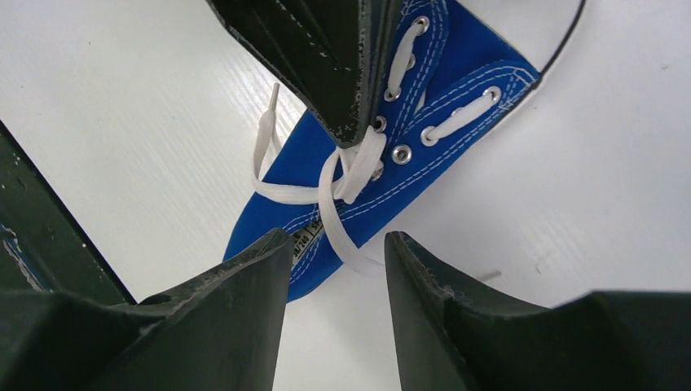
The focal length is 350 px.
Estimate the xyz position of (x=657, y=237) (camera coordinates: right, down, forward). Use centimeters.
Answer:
(17.7, 2.4, 19.6)

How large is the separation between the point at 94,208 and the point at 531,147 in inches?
12.39

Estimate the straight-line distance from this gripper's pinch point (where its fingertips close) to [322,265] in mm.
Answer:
34

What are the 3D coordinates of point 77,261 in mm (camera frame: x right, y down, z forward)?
(-219, 55, 286)

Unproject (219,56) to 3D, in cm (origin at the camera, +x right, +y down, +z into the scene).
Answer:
(-8.1, -9.0, 23.0)

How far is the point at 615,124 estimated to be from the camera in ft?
0.62

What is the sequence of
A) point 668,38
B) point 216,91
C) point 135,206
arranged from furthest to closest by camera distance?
point 135,206 → point 216,91 → point 668,38

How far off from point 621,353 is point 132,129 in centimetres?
29.2

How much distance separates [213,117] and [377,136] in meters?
0.13

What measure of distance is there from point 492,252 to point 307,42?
0.544 feet

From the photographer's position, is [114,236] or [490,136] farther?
[114,236]

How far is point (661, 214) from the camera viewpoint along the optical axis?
193mm

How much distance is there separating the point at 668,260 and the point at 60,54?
0.42 m

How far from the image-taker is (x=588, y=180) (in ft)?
0.65

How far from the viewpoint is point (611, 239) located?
0.20 m

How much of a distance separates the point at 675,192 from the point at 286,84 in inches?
8.45

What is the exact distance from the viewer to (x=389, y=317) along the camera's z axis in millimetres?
239

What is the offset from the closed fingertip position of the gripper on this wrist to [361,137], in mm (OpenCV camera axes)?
(10, -42, -1)

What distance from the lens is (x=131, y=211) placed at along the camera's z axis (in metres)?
0.27

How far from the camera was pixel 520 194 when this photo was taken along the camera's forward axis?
207 mm

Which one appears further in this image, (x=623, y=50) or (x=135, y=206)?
(x=135, y=206)

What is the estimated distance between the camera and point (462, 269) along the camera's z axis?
0.22 metres

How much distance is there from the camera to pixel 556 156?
0.20 m

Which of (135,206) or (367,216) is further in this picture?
(135,206)

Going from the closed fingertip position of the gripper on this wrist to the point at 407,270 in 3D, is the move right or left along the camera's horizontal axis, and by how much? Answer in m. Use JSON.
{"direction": "right", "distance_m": 0.021}

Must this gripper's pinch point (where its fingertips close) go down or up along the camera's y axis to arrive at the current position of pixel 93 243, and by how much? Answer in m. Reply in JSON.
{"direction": "down", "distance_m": 0.022}

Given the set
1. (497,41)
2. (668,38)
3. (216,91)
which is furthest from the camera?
(216,91)
